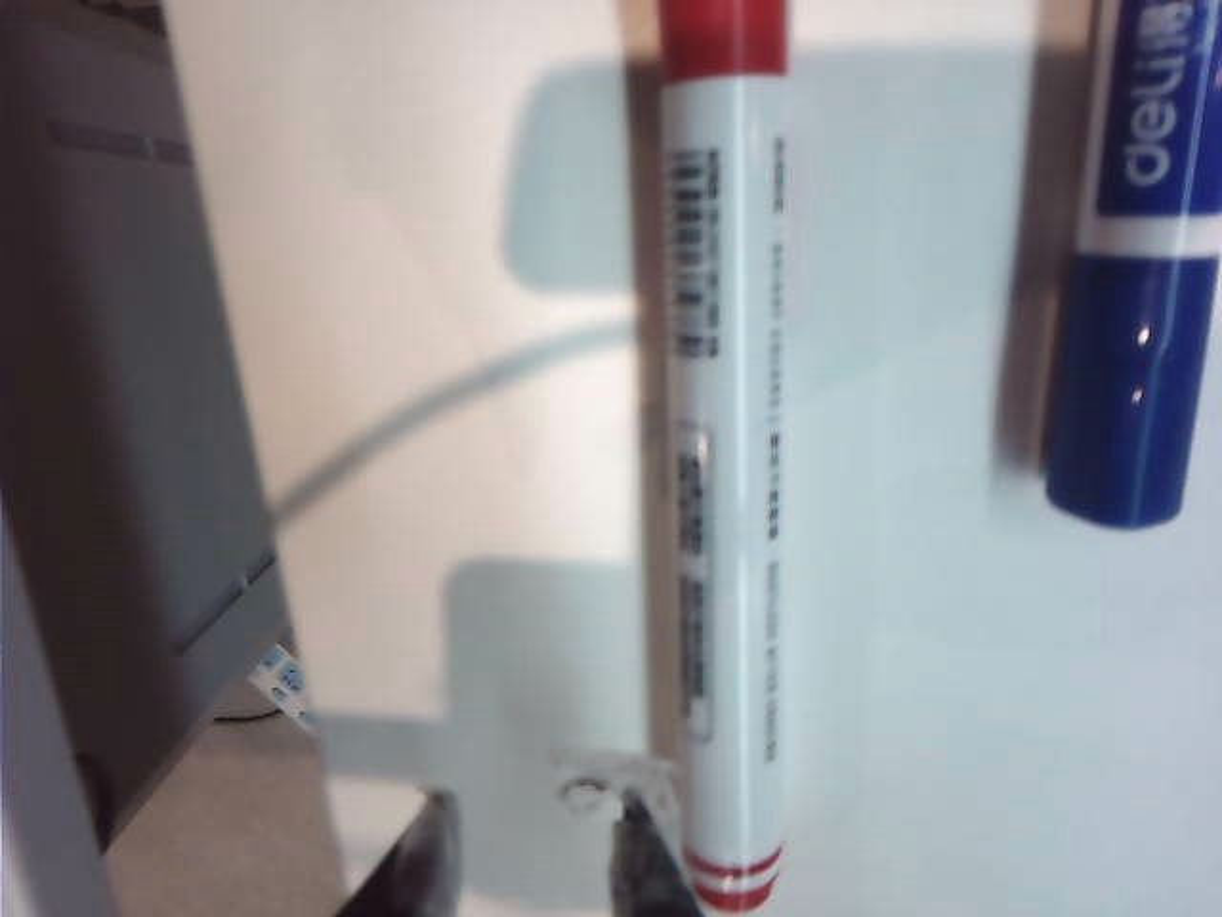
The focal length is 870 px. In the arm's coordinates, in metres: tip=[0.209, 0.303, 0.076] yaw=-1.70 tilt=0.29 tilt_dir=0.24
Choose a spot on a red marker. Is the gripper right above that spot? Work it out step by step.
Red marker: pixel (722, 440)
Where the gripper would land: (599, 618)
Offset right in the picture ≈ 0.019 m
Offset up in the picture ≈ 0.035 m
Picture right, in the arm's axes = (cos(yaw), sin(yaw)) = (cos(-1.70), sin(-1.70)) = (-0.129, -0.992)
Picture up, in the arm's axes = (-sin(yaw), cos(yaw)) = (0.992, -0.129)
Move = offset right × picture right + offset up × picture up = 0.019 × (-0.129, -0.992) + 0.035 × (0.992, -0.129) = (0.032, -0.023) m
New position = tip + move = (0.209, 0.303) + (0.032, -0.023) = (0.241, 0.280) m
Distance to move = √(0.032² + (-0.023)²) = 0.039 m
Lined up (within 0.02 m)? 0.039 ≥ 0.02, so no
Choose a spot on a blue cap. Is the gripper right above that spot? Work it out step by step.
Blue cap: pixel (1146, 285)
Where the gripper would land: (599, 618)
Offset right in the picture ≈ 0.066 m
Offset up in the picture ≈ 0.054 m
Picture right, in the arm's axes = (cos(yaw), sin(yaw)) = (cos(-1.70), sin(-1.70)) = (-0.129, -0.992)
Picture up, in the arm's axes = (-sin(yaw), cos(yaw)) = (0.992, -0.129)
Move = offset right × picture right + offset up × picture up = 0.066 × (-0.129, -0.992) + 0.054 × (0.992, -0.129) = (0.045, -0.072) m
New position = tip + move = (0.209, 0.303) + (0.045, -0.072) = (0.254, 0.231) m
Distance to move = √(0.045² + (-0.072)²) = 0.085 m
Lined up (within 0.02 m)? 0.085 ≥ 0.02, so no
